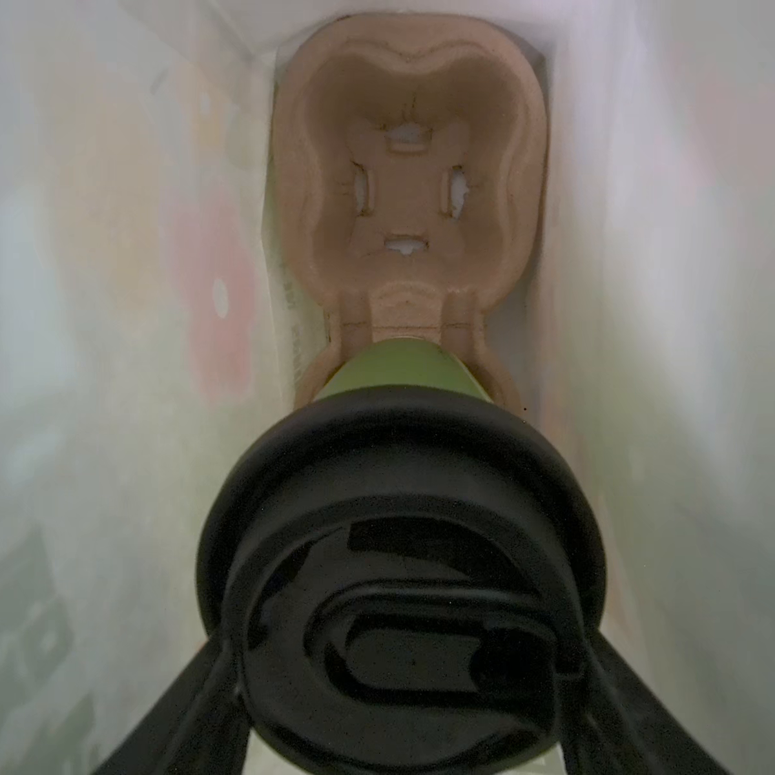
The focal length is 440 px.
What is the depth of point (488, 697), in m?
0.074
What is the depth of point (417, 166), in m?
0.181
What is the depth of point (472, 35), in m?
0.155
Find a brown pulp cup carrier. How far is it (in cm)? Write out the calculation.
Pixel: (409, 108)
Edge pixels: (278, 207), (538, 215)
Size in pixels = sqrt((538 - 278)^2 + (215 - 207)^2) = 260 px
True size: about 10.4 cm
Distance from the camera = focal length * true size / size in pixels = 440 * 10.4 / 260 = 17.6 cm
